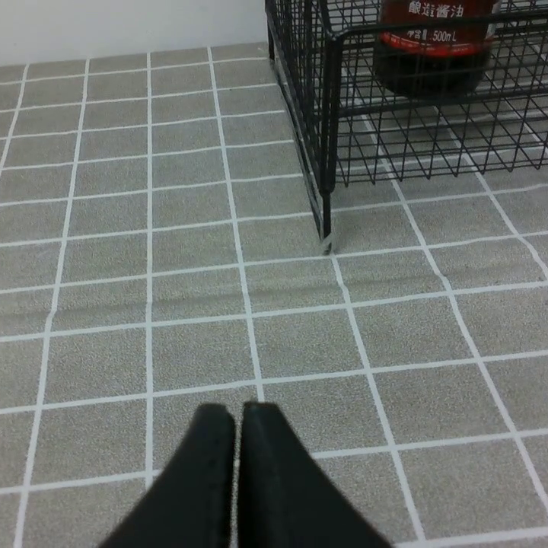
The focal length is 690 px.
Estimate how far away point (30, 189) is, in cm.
42.7
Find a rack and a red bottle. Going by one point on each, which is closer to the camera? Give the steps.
Rack: pixel (529, 119), depth ≈ 42.7 cm
Red bottle: pixel (431, 59), depth ≈ 37.2 cm
Comparison: 37.2 < 42.7
Closer to the camera: red bottle
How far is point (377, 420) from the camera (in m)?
0.277
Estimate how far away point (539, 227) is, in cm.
35.9
